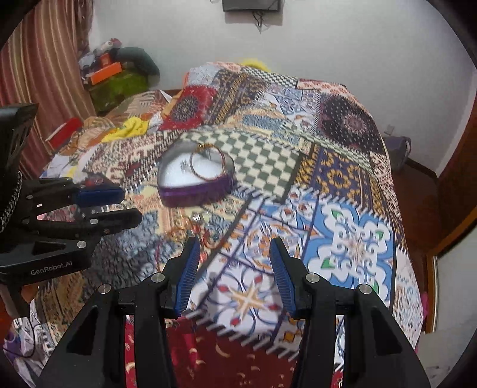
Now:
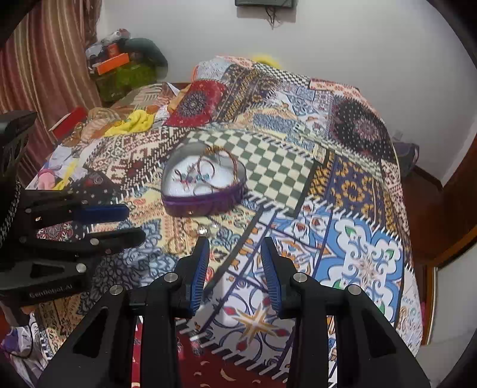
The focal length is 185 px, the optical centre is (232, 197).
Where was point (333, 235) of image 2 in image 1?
[320, 218]
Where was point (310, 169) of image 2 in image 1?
[295, 160]
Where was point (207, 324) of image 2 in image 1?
[202, 301]
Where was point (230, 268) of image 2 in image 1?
[222, 250]
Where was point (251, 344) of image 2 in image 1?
[244, 319]
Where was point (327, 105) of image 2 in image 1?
[314, 103]
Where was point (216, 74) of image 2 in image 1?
[206, 79]
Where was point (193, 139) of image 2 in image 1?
[185, 139]
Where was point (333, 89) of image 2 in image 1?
[320, 88]
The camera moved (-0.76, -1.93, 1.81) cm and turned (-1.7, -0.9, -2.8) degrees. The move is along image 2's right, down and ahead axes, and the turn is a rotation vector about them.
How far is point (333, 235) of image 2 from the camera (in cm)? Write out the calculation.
Match in image 1: (320, 218)
Lens distortion: too large to triangulate
Estimated depth: about 19.0 cm
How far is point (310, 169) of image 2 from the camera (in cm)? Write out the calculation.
Match in image 1: (295, 160)
Lens distortion: too large to triangulate
Estimated depth: about 25.2 cm
